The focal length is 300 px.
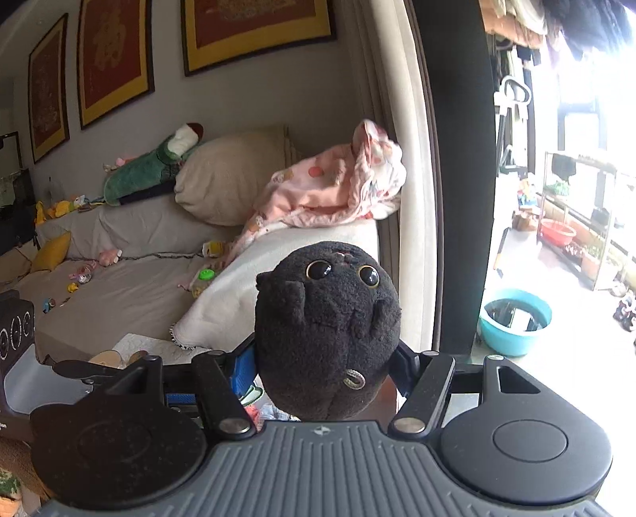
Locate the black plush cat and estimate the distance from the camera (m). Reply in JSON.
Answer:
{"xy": [326, 330], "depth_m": 0.098}

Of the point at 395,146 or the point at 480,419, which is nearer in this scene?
the point at 480,419

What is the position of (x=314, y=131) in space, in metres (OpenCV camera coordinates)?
(-0.026, -0.525, 1.059)

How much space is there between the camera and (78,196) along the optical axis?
141.5 centimetres

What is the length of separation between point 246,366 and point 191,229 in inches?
43.28

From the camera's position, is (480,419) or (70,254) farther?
(70,254)

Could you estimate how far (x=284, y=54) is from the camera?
944mm

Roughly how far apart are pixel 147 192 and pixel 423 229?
1067mm

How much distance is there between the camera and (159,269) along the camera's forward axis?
100.9cm

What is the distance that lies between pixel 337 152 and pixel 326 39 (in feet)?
2.19

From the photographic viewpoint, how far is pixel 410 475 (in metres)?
0.04

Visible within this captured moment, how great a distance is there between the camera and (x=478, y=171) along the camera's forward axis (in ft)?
2.35

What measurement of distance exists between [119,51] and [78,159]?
2.453ft

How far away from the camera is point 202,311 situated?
0.42m

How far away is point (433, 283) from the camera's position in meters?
0.70

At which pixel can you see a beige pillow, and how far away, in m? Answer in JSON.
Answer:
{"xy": [235, 175], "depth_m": 0.932}

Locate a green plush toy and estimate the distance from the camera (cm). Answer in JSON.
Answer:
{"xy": [151, 167], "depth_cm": 94.5}

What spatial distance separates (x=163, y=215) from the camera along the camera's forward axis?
1095 mm

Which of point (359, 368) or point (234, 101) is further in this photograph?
point (234, 101)

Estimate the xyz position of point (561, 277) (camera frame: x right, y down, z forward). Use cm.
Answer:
(158.7, 6.2, 148.1)
